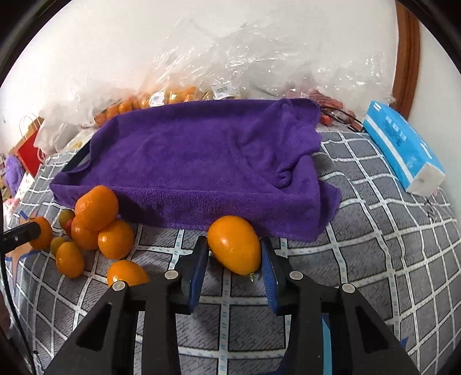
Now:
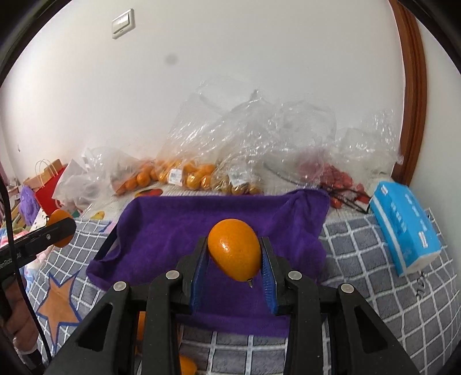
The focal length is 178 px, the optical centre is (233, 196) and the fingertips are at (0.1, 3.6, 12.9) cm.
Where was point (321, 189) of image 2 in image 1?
[310, 99]
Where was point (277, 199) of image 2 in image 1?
[262, 102]
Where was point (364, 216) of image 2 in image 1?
[358, 133]
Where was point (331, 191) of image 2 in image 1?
[321, 107]
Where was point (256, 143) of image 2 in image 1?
[242, 58]
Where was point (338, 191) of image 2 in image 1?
[328, 109]
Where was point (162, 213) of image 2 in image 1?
[139, 126]
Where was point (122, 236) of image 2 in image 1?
[94, 152]
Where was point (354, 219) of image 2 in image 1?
[348, 133]
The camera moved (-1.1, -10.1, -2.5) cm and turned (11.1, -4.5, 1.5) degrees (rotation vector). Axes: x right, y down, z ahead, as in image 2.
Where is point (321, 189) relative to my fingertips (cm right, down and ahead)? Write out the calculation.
Same point in image 1: (310, 99)
Lens distortion: too large to triangulate
Depth by eye ≈ 30.1 cm
Right of the camera ≈ 16.2 cm
Down from the camera ≈ -1.5 cm
Offset = (right, down, depth) − fingertips = (16.2, -1.5, 30.1) − (0.1, 3.6, 12.9) = (16.1, -5.1, 17.2) cm
If I closed now, would that point be between the fingertips? no
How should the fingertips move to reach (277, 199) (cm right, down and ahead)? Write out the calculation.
Same point in image 1: (262, 102)
Lens distortion: too large to triangulate
Depth by eye ≈ 28.8 cm
Right of the camera ≈ 7.3 cm
Down from the camera ≈ 0.4 cm
Offset = (right, down, depth) − fingertips = (7.3, 0.4, 28.8) − (0.1, 3.6, 12.9) = (7.2, -3.2, 15.9) cm
If I closed now, would that point be between the fingertips? no
